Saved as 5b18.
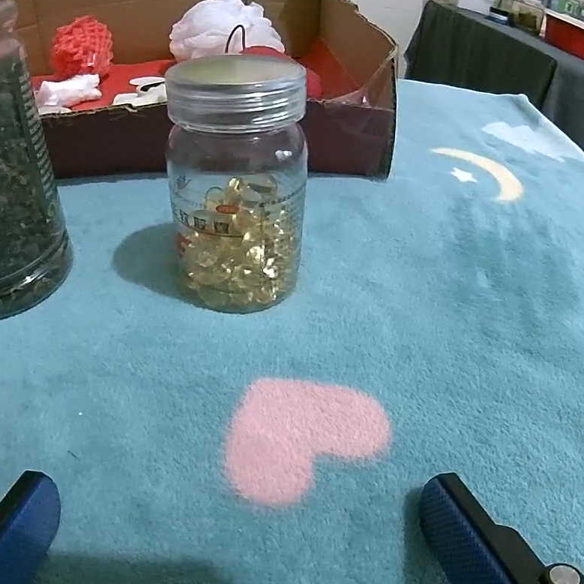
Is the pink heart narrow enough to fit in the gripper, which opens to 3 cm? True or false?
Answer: False
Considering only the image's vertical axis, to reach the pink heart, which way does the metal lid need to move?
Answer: Down
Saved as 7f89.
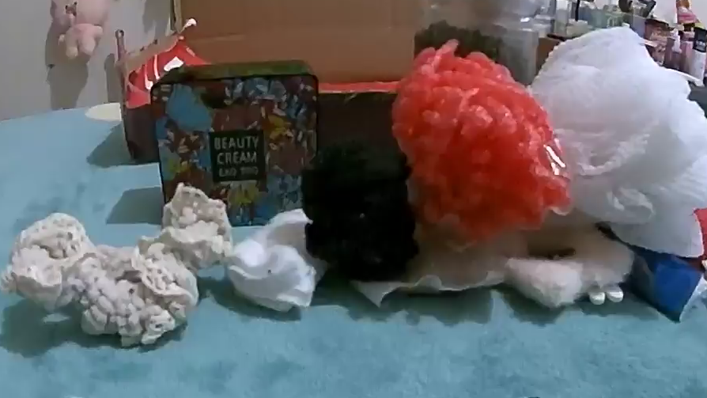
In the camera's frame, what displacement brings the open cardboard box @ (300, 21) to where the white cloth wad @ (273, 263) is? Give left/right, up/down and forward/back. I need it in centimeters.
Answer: Left 0.9 cm / down 26.3 cm / back 33.1 cm
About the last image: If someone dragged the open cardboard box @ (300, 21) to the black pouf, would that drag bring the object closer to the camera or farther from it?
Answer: Closer
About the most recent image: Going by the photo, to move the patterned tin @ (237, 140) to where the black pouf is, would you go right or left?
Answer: Right
